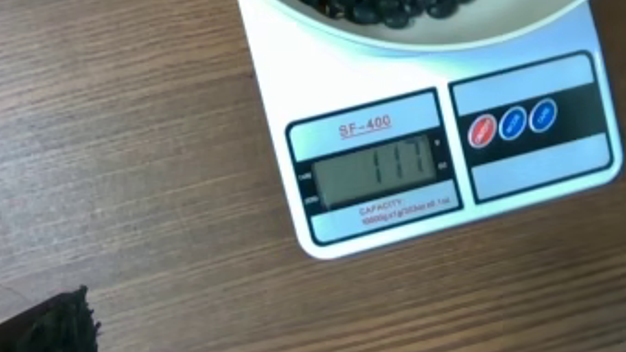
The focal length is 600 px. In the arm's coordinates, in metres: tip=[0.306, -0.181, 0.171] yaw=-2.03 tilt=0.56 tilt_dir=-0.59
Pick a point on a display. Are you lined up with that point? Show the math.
Display: at (361, 174)
Going straight down, the gripper lands at: (355, 235)
Offset right in the picture ≈ 0.002 m
Offset up in the picture ≈ 0.027 m
Picture right, in the arm's axes = (cos(yaw), sin(yaw)) = (cos(-2.03), sin(-2.03)) = (-0.443, -0.896)
Picture up, in the arm's axes = (-sin(yaw), cos(yaw)) = (0.896, -0.443)
Move = offset right × picture right + offset up × picture up = 0.002 × (-0.443, -0.896) + 0.027 × (0.896, -0.443) = (0.023, -0.014) m
Target = tip + move = (0.306, -0.181) + (0.023, -0.014) = (0.329, -0.195) m
Length of the move = √(0.023² + (-0.014)²) = 0.027 m
Lined up (within 0.02 m)? 0.027 ≥ 0.02, so no
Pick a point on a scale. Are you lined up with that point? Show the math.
Scale: at (431, 142)
Going straight down, the gripper lands at: (355, 235)
Offset right in the picture ≈ 0.033 m
Offset up in the picture ≈ 0.041 m
Picture right, in the arm's axes = (cos(yaw), sin(yaw)) = (cos(-2.03), sin(-2.03)) = (-0.443, -0.896)
Picture up, in the arm's axes = (-sin(yaw), cos(yaw)) = (0.896, -0.443)
Move = offset right × picture right + offset up × picture up = 0.033 × (-0.443, -0.896) + 0.041 × (0.896, -0.443) = (0.022, -0.048) m
Target = tip + move = (0.306, -0.181) + (0.022, -0.048) = (0.328, -0.229) m
Length of the move = √(0.022² + (-0.048)²) = 0.053 m
Lined up (within 0.02 m)? 0.053 ≥ 0.02, so no
